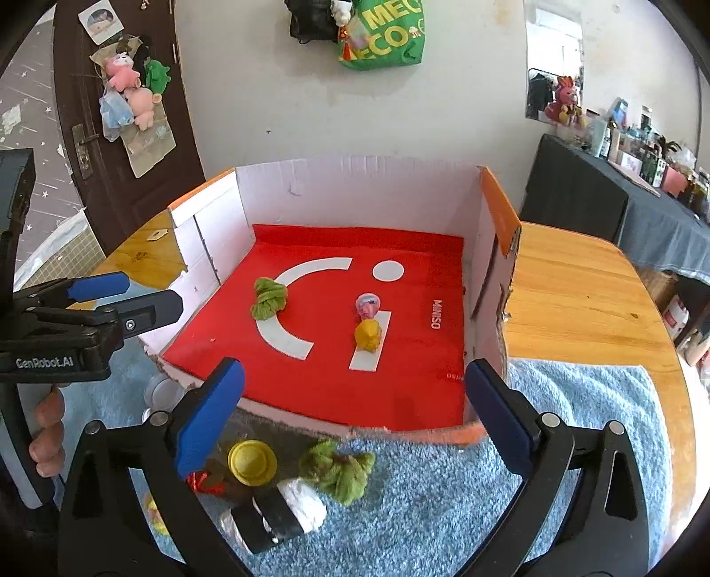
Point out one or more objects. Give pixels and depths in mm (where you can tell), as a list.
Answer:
- yellow toy (368,334): 199 mm
- blue towel (577,421)
- yellow cap (251,461): 137 mm
- open cardboard box (355,186): 275 mm

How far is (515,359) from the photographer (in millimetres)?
188

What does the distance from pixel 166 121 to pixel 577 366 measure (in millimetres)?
1738

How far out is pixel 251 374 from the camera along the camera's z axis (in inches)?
7.71

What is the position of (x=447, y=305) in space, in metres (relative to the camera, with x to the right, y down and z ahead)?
(0.085, 0.020, 0.237)

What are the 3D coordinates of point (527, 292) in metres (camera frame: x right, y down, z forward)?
(0.187, 0.010, 0.251)

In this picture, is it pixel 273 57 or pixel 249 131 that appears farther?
pixel 249 131

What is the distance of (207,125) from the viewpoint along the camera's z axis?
4.042ft

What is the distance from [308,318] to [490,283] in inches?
6.19

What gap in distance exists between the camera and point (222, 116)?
1.182 metres

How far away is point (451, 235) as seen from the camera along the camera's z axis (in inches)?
10.73

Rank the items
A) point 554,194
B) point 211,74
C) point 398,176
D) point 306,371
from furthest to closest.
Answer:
point 211,74 > point 554,194 > point 398,176 > point 306,371

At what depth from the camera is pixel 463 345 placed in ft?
0.658

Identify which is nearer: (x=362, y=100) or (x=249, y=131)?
(x=362, y=100)

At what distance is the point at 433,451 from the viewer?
14.6 cm

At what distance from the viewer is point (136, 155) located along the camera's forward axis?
914 mm

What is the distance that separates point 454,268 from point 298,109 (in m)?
1.221

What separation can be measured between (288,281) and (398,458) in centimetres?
20.4
